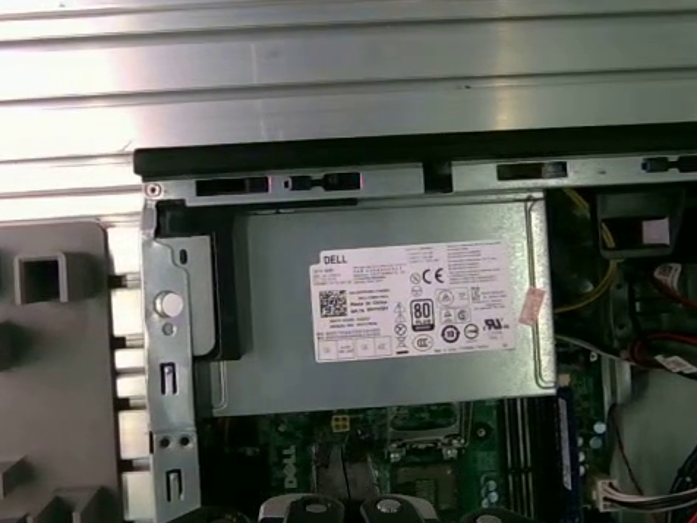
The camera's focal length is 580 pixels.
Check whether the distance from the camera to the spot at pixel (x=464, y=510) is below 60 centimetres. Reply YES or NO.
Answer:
YES
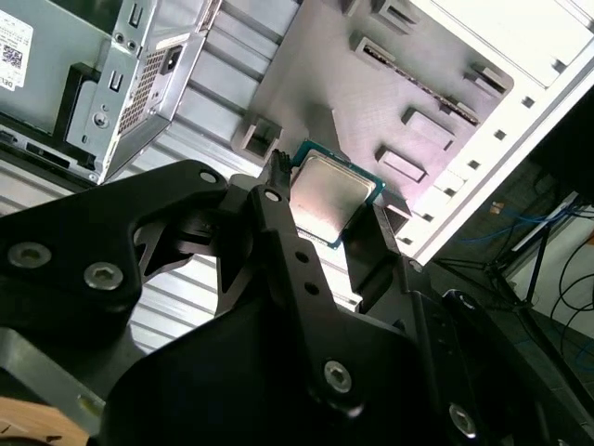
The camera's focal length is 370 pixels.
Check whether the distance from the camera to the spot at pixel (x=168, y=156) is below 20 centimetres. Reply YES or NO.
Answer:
NO
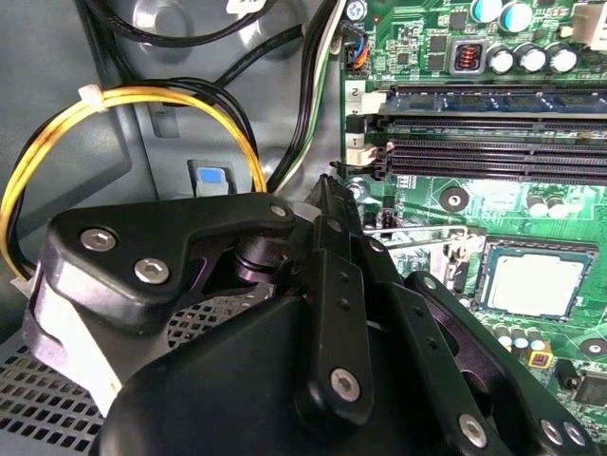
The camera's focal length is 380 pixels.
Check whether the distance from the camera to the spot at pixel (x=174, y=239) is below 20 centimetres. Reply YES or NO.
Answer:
YES
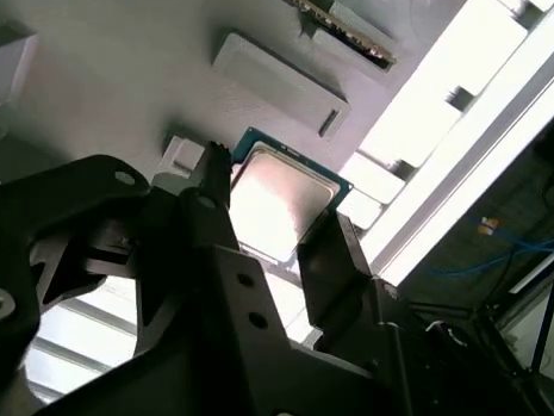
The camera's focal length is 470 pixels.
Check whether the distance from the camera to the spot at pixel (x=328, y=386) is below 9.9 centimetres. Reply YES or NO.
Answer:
YES
